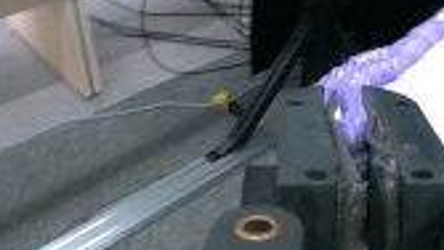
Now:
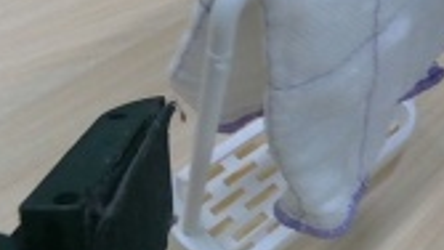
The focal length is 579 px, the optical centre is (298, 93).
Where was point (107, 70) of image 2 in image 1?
out of view
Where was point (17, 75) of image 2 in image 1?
out of view
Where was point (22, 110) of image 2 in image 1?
out of view
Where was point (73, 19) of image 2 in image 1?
out of view
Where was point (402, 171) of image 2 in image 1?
out of view
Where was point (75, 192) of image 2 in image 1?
on the gripper
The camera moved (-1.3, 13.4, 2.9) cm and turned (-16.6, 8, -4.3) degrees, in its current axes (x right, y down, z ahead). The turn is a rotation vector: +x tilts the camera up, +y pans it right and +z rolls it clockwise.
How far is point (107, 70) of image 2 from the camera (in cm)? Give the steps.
In image 1: out of view, so can't triangulate
Depth by eye ~ 35.5 cm
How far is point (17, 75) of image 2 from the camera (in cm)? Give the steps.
In image 1: out of view, so can't triangulate
Depth by eye ~ 34.0 cm
